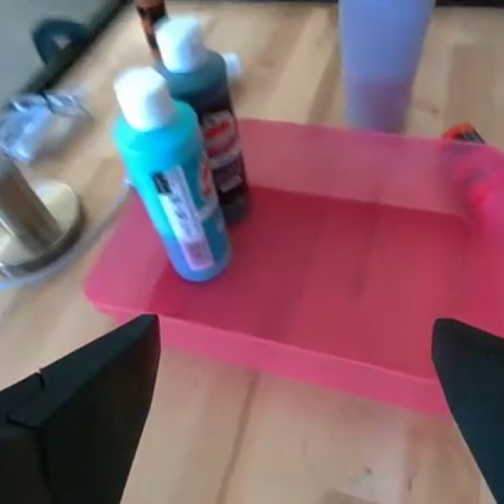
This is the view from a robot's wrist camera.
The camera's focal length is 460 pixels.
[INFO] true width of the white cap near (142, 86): 0.026 metres.
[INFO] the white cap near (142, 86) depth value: 0.236 metres.
